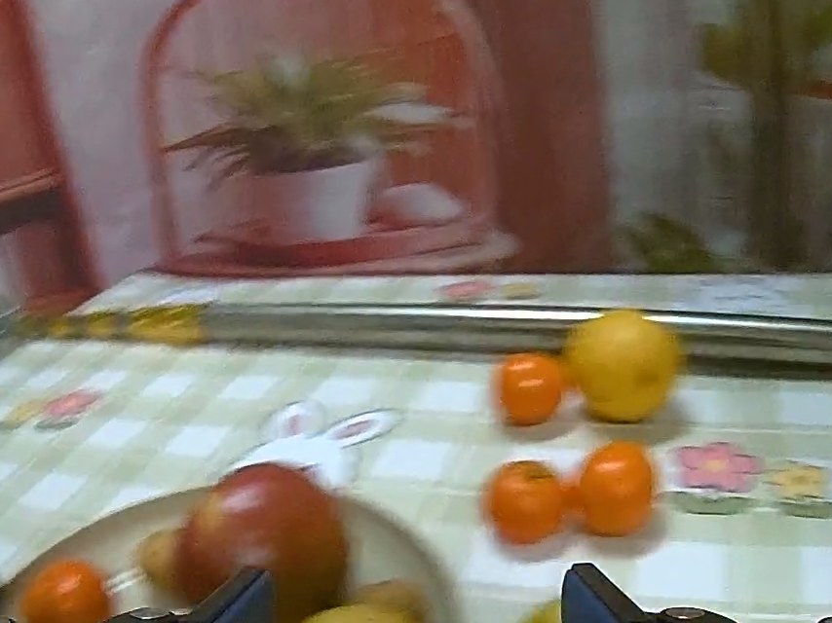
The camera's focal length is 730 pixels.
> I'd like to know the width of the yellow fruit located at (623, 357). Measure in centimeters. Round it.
6 cm
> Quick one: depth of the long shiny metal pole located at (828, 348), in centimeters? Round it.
39 cm
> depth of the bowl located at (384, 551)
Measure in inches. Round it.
12 in
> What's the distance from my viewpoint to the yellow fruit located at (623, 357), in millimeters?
373 mm
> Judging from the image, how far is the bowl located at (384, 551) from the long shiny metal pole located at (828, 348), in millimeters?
294 mm
